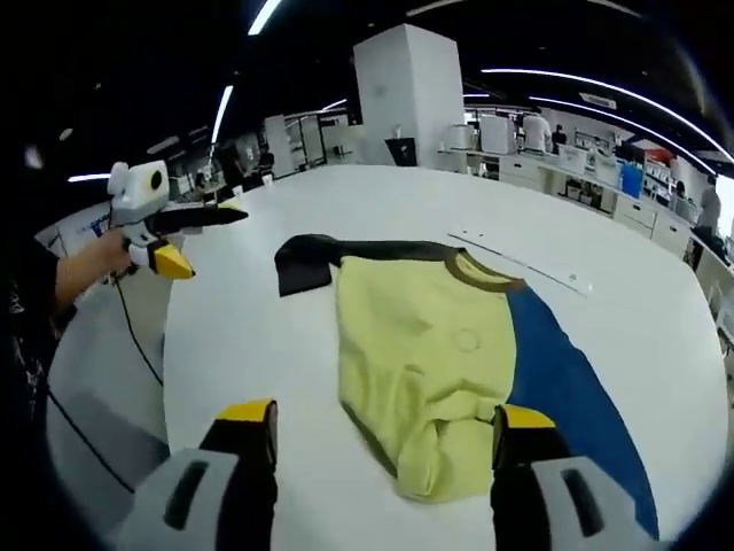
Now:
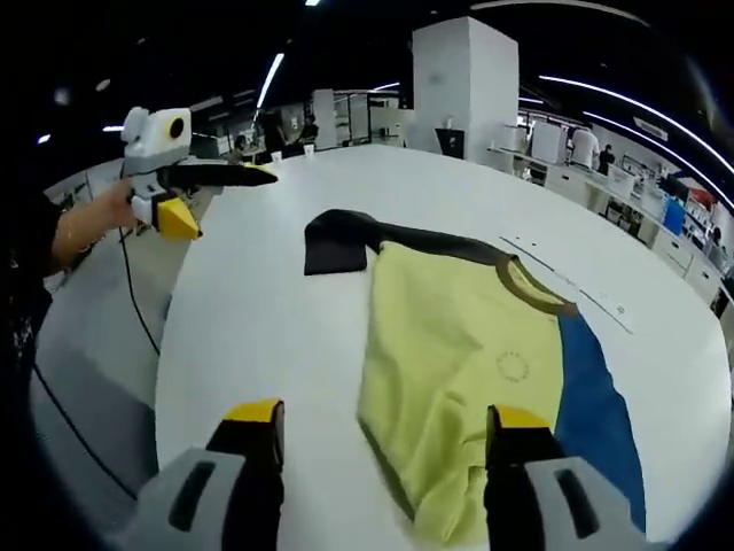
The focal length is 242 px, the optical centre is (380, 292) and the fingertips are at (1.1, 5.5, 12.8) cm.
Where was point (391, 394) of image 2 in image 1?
[361, 375]
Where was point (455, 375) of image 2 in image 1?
[413, 353]
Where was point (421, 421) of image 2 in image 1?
[387, 390]
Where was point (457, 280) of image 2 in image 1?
[410, 278]
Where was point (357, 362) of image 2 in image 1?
[332, 359]
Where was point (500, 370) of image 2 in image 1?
[455, 344]
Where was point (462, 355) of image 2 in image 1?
[420, 337]
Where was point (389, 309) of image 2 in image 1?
[353, 312]
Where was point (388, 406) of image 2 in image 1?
[360, 385]
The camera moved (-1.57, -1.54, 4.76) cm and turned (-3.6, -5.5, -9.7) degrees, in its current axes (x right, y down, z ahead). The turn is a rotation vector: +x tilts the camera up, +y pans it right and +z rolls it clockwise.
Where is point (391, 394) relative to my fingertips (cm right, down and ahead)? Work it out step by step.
In image 1: (361, 375)
Lens distortion: small
With the camera's turn undone = (361, 375) rotated by (3.6, 5.5, 9.7) degrees = (372, 356)
Shift in y = 356 − 394 = -38 px
Pixels from centre = 356 − 292 = 64 px
Depth = (focal length × move down − pixels from centre × move ahead) ÷ shift = (242 × (-1.54) − 64 × 4.76) ÷ (-38) = (-372.68 − 304.64) ÷ (-38) = -677.32 ÷ (-38) = 17.8 cm
Right of the camera ≈ 0.9 cm
Down from the camera ≈ 8.0 cm
From the fingertips = (right, down, depth) − fingertips = (0.9, 8.0, 17.8) − (1.1, 5.5, 12.8) = (-0.2, 2.5, 5.0) cm
Between the fingers? no
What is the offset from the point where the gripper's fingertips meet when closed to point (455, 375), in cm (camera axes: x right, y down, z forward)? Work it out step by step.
In image 1: (413, 353)
Lens distortion: too large to triangulate
Depth by eye ≈ 17.4 cm
Right of the camera ≈ 5.9 cm
Down from the camera ≈ 6.5 cm
From the fingertips = (right, down, depth) − fingertips = (5.9, 6.5, 17.4) − (1.1, 5.5, 12.8) = (4.8, 1.0, 4.6) cm
Between the fingers? no
